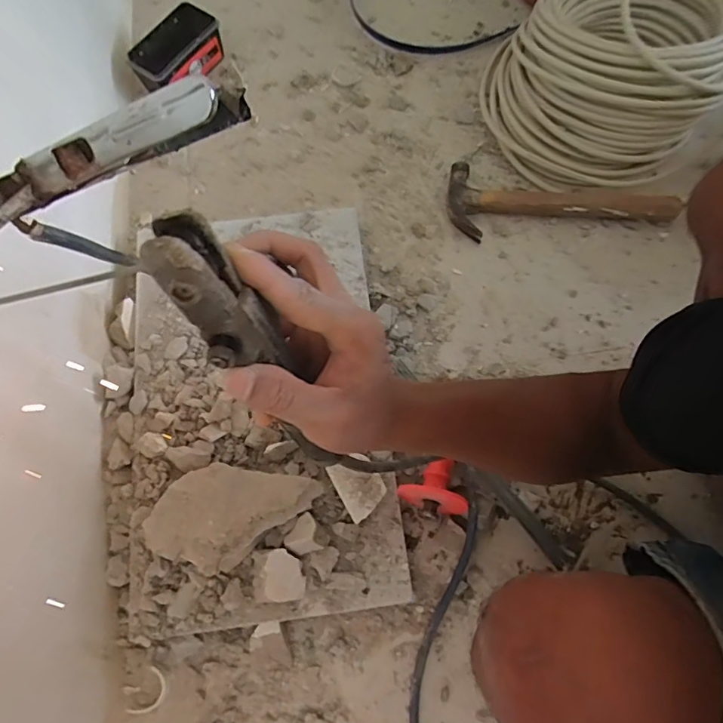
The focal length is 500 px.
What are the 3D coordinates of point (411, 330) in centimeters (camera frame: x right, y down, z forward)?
(6.5, -4.1, 65.3)

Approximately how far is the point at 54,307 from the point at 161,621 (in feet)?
1.140

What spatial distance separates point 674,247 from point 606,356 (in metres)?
0.190

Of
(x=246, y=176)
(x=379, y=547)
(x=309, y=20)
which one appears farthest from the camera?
(x=309, y=20)

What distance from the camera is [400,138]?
747mm

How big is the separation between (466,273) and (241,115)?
0.412 metres

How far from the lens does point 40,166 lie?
29.7 cm

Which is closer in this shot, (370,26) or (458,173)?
(458,173)

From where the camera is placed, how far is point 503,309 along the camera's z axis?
0.660 metres

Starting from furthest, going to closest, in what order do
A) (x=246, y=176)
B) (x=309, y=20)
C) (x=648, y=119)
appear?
(x=309, y=20)
(x=246, y=176)
(x=648, y=119)

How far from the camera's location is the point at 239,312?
22.7 cm

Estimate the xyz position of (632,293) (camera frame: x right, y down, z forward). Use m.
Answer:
(0.356, -0.089, 0.662)

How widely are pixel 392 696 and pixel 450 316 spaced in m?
0.444

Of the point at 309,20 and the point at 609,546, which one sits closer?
the point at 609,546

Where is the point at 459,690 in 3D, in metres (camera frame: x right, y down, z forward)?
(0.104, 0.351, 0.538)

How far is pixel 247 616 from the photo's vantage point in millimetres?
527

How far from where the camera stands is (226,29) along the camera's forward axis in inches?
31.73

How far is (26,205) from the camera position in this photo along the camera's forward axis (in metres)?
0.308

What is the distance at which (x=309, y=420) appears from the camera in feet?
0.826

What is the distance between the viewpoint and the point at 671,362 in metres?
0.341

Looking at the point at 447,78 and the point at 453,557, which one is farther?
the point at 447,78

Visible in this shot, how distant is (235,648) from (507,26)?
0.956 metres

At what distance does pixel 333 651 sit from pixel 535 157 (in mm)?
675
